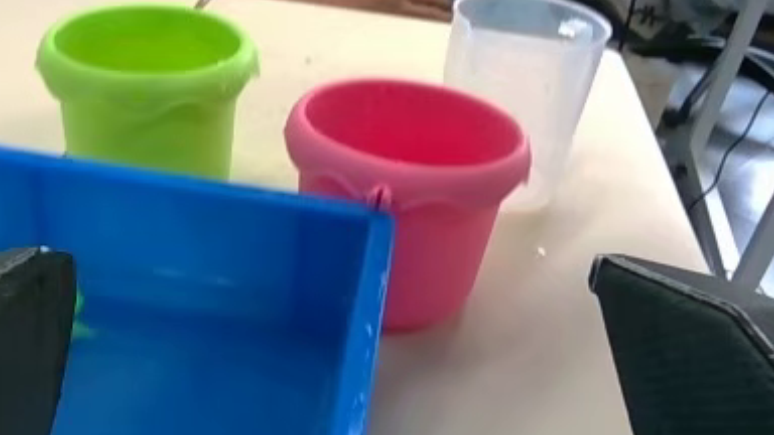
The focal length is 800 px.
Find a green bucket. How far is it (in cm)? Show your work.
Position in the image: (146, 81)
Endpoints: (37, 66), (234, 99)
Apparent span = √((234 - 37)² + (99 - 66)²) = 200 px
Physical span ≈ 9.5 cm
Depth = focal length × physical span / apparent span = 800 × 9.5 / 200 = 38.0 cm
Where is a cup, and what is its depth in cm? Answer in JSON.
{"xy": [527, 49], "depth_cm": 40.7}
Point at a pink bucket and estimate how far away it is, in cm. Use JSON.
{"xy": [460, 172], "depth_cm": 31.4}
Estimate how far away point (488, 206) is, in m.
0.329
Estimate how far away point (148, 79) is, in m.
0.361
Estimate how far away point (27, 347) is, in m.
0.080
